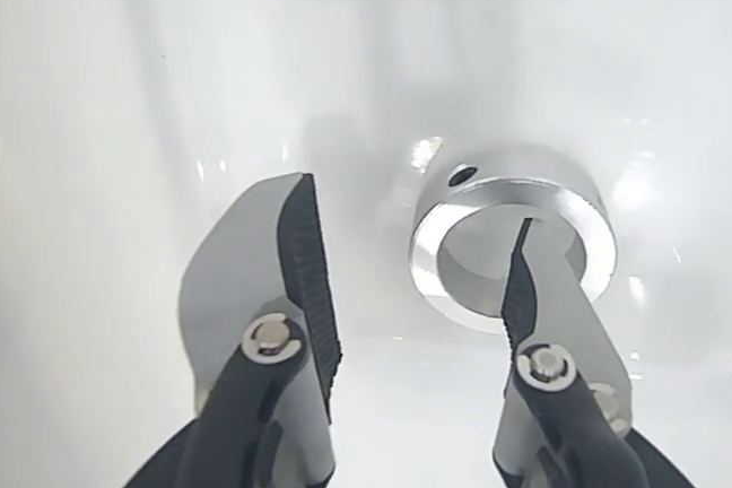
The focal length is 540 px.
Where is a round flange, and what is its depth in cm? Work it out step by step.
Pixel: (477, 200)
Endpoints: (410, 264), (602, 201)
Apparent size = √((602 − 410)² + (264 − 201)²) = 202 px
Actual size ≈ 4.7 cm
Depth = focal length × actual size / apparent size = 540 × 4.7 / 202 = 12.6 cm
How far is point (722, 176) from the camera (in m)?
0.129
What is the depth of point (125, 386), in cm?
20.0
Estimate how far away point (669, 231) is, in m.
0.139
